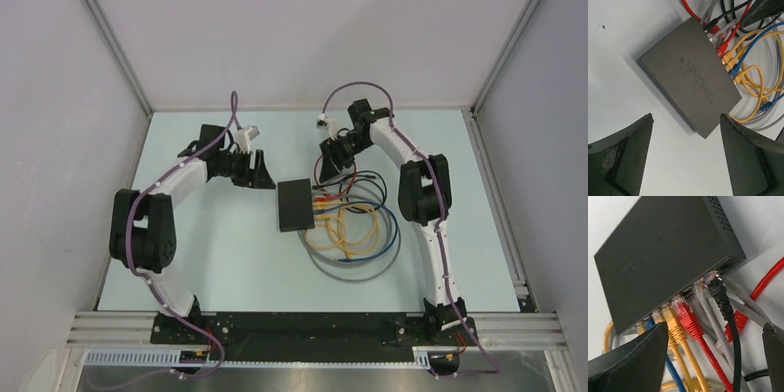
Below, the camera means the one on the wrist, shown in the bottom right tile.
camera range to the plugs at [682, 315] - 210mm
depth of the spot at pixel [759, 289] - 183mm
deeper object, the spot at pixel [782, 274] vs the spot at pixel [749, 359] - The spot at pixel [749, 359]
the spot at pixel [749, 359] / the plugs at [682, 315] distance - 69mm
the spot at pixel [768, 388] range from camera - 190mm
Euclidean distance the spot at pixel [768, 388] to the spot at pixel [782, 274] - 96mm
